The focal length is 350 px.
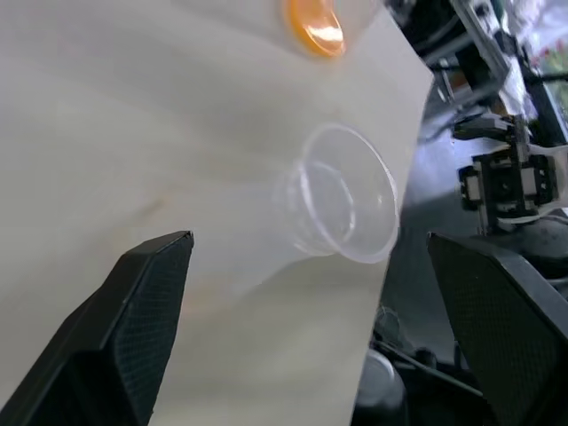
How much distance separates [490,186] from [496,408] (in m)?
0.24

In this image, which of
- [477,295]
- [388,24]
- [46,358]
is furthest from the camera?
[388,24]

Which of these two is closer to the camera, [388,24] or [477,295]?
[477,295]

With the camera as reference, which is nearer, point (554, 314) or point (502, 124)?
point (554, 314)

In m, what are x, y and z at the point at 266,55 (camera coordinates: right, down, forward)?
(-0.016, -0.159, 0.343)

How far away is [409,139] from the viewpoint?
18.63 inches

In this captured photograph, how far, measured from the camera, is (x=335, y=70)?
407 millimetres

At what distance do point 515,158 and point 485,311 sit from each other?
23.5cm

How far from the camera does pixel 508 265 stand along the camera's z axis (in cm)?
7.0

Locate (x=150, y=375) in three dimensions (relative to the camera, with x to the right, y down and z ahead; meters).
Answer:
(-0.027, 0.032, 0.070)

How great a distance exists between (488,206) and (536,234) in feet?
0.43

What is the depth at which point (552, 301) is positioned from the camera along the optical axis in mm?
62

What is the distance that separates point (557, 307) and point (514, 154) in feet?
0.80

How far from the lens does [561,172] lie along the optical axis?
25.2cm

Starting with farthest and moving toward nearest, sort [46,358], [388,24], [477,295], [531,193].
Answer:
[388,24] > [531,193] > [477,295] > [46,358]

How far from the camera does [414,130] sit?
19.23 inches

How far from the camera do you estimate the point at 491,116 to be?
0.863 feet

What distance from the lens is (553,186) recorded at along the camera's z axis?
25.0cm

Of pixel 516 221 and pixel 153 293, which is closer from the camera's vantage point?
pixel 153 293

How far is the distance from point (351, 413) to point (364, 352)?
0.05 m

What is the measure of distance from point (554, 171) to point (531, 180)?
0.81 inches

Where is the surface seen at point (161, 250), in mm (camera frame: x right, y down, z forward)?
(-27, 8, 78)

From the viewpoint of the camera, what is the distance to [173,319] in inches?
3.35
